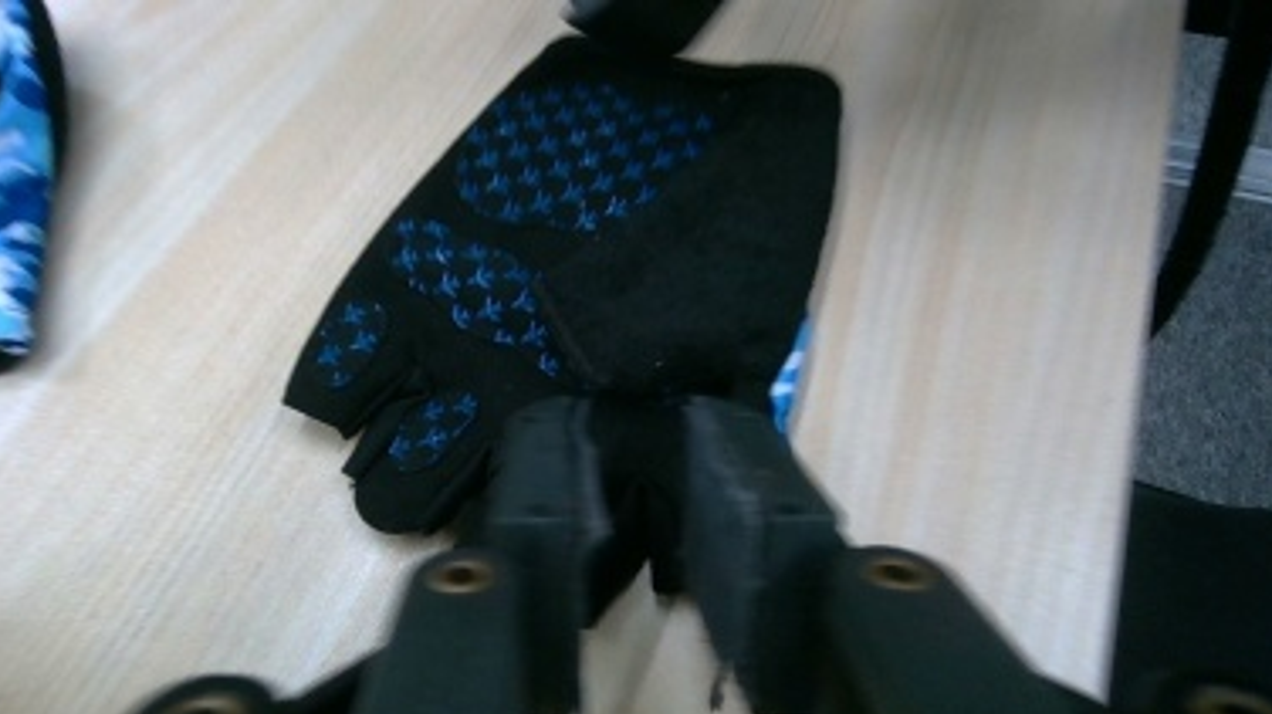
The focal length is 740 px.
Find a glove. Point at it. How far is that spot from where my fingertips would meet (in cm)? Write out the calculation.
Where the fingertips would meet: pixel (637, 455), depth ≈ 11.4 cm
Glove: pixel (553, 235), depth ≈ 14.6 cm
Ahead = object depth - fingertip depth = 14.6 - 11.4 = 3.2 cm
Right of the fingertips ≈ -1.4 cm
Down from the fingertips ≈ -4.1 cm
Distance = √(ahead² + right² + down²) = √(3.2² + (-1.4)² + (-4.1)²) = 5.4 cm
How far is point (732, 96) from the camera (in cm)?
16.2
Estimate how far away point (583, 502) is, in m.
0.08
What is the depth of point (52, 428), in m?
0.14
